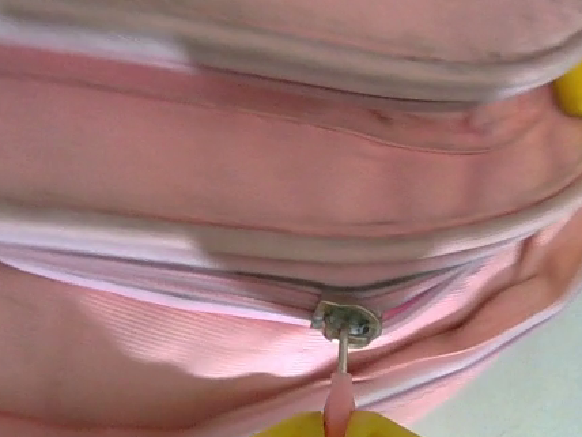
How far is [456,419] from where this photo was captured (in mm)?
229

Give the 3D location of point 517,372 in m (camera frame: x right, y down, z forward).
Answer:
(0.107, 0.073, 0.242)

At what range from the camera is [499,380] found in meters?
0.239

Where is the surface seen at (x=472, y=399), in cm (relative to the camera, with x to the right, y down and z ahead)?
(8.2, 8.2, 23.3)

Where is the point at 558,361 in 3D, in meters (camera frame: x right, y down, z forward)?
(0.131, 0.070, 0.250)

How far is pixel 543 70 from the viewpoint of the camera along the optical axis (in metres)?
0.110

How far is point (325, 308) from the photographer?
11.0 cm

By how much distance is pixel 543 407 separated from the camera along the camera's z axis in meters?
0.244

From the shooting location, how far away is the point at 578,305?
0.850 feet

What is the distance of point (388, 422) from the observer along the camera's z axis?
0.085 meters

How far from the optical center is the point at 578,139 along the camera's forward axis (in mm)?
125

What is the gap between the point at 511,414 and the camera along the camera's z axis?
9.39 inches
